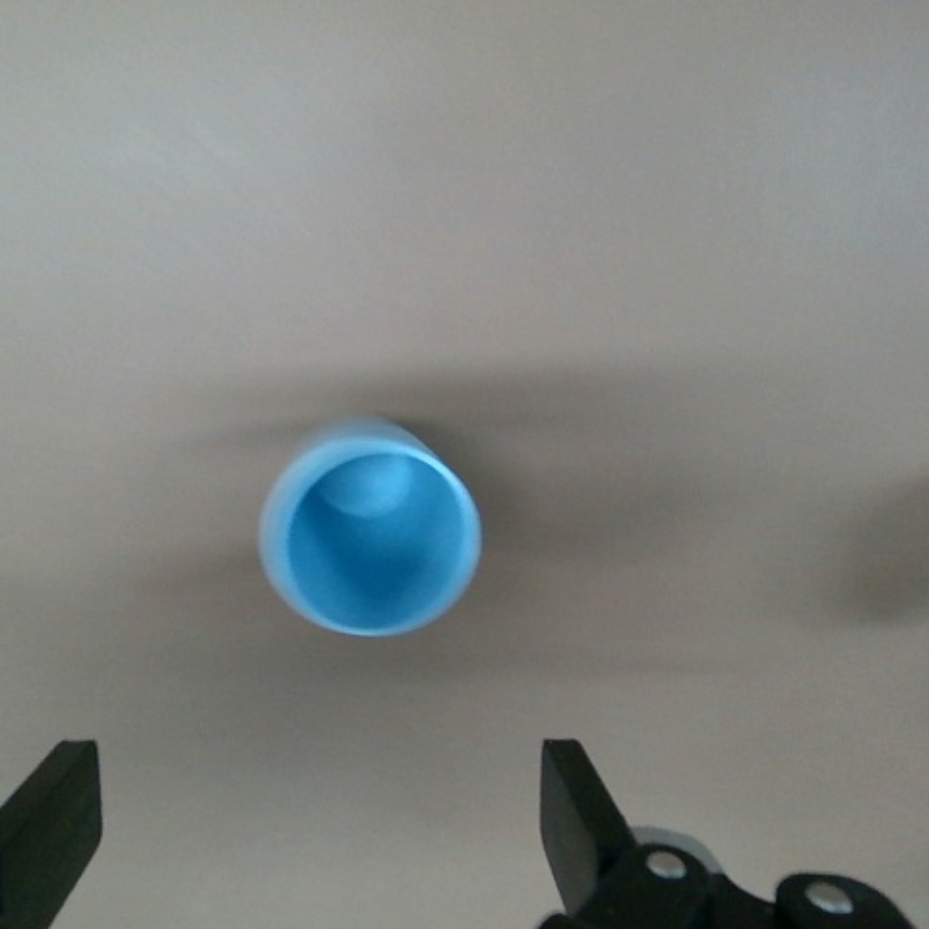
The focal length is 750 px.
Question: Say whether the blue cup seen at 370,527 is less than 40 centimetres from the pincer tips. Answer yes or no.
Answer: Yes.

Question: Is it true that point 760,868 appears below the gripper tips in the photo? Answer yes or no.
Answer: Yes.

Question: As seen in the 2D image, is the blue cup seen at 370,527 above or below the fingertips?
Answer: Above.

